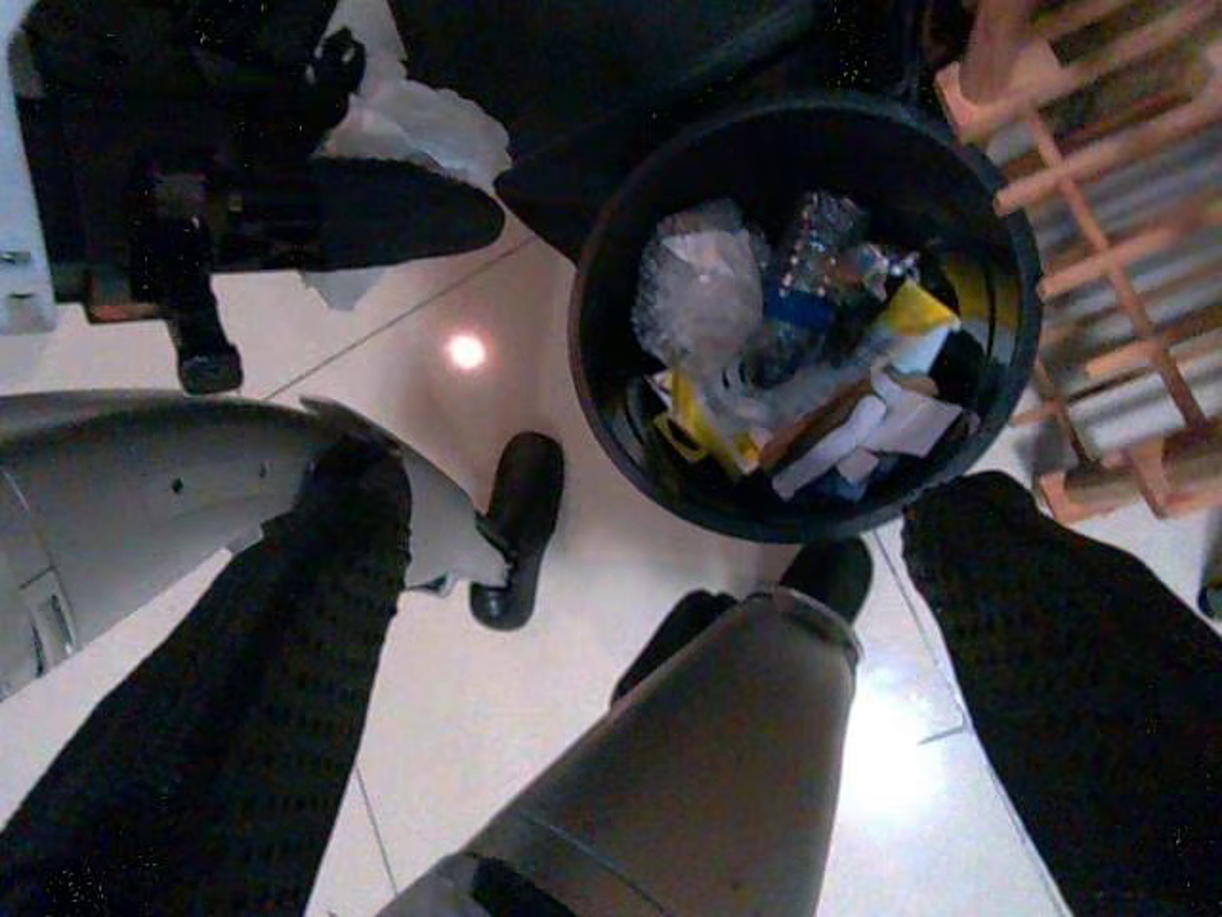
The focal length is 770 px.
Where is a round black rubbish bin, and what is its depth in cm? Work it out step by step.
Pixel: (863, 148)
Opposite edges: (601, 445), (994, 194)
Apparent span = √((994 − 601)² + (445 − 194)²) = 466 px
Actual span ≈ 25.7 cm
Distance from the camera = focal length × actual span ÷ apparent span = 770 × 25.7 ÷ 466 = 42.5 cm
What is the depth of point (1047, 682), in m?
0.07
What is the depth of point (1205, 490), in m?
0.36
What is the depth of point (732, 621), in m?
0.26
